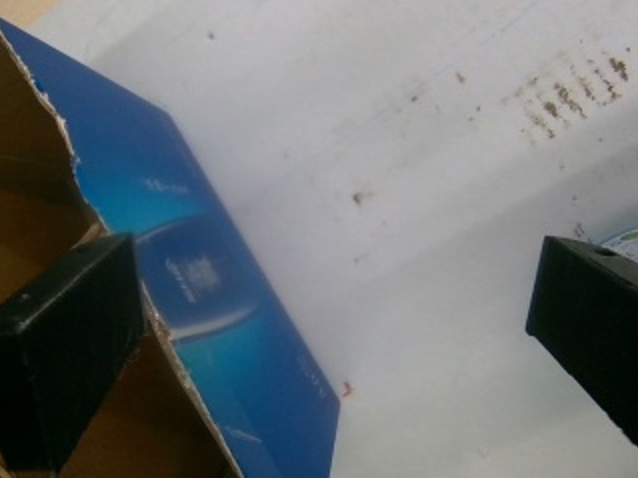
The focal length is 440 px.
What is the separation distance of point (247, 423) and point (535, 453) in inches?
9.02

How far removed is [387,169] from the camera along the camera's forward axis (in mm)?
299

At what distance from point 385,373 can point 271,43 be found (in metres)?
0.244

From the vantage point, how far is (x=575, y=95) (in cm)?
28.5

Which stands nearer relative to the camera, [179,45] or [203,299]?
[203,299]

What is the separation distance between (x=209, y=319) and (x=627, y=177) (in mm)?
272

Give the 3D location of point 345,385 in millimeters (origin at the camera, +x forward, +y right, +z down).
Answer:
(311, 18, 104)

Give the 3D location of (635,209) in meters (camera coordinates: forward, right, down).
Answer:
(0.287, 0.200, -0.019)

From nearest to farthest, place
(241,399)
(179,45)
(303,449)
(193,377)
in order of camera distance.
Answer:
(193,377), (241,399), (303,449), (179,45)

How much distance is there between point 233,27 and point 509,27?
184mm

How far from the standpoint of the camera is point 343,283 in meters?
0.306

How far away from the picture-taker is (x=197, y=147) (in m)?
0.310

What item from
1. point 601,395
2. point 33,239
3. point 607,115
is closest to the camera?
point 601,395

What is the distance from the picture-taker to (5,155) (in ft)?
0.795

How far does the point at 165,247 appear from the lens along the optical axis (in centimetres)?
18.7

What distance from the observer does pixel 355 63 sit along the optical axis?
0.296 metres

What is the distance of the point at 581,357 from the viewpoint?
8.7 centimetres

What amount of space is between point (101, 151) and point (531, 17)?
272 mm

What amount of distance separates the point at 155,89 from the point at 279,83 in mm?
93

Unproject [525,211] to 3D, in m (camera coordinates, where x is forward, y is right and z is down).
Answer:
(0.292, 0.134, -0.018)

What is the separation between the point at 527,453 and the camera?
0.303 m

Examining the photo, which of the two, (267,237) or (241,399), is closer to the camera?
(241,399)

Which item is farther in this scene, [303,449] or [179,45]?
[179,45]
